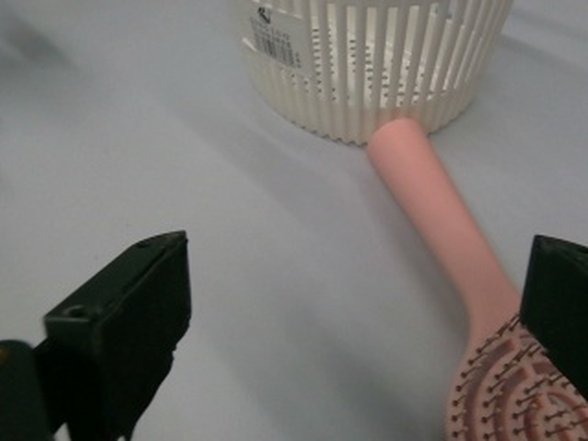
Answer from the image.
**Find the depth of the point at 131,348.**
It's about 6.8 cm away.

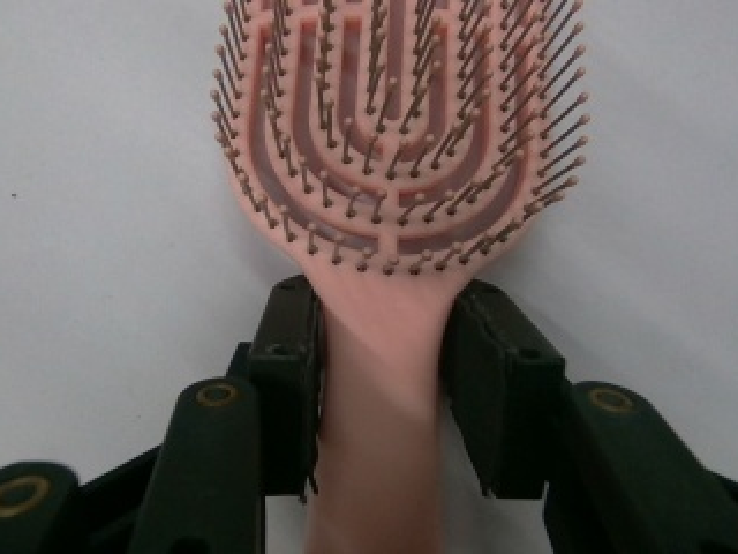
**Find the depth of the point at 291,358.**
It's about 6.7 cm away.

